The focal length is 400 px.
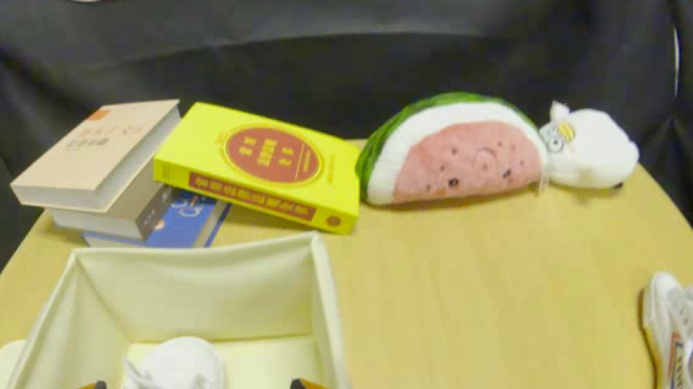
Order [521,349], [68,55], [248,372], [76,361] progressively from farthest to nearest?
[68,55], [521,349], [248,372], [76,361]

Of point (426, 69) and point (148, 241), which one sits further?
point (426, 69)

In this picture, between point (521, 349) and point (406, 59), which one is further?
point (406, 59)

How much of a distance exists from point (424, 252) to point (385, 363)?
0.585ft

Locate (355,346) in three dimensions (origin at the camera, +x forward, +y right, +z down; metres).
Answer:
(0.378, 0.019, 0.174)

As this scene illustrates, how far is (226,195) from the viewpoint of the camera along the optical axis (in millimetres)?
477

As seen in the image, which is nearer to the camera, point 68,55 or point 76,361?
point 76,361

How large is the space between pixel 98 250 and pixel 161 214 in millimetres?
240

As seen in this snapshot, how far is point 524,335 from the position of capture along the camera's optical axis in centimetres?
38.2

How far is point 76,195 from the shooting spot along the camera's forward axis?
402 mm

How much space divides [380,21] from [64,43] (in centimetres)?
62.3

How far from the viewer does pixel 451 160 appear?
1.706 feet

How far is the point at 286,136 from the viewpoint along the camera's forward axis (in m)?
0.569

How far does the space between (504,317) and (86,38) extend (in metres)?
0.866

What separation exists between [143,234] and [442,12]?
0.705m

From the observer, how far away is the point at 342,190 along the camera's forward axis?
518 millimetres

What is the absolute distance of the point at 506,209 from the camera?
22.25 inches

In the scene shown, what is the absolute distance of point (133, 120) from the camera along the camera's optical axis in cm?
56.2

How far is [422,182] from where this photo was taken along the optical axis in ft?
1.736

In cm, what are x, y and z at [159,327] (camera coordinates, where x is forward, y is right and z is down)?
(31.0, -16.3, 14.0)

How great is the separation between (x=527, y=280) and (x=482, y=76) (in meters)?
0.521

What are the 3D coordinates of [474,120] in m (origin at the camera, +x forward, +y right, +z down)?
(0.519, 0.184, -0.113)

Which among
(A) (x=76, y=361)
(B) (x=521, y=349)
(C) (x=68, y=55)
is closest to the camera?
(A) (x=76, y=361)
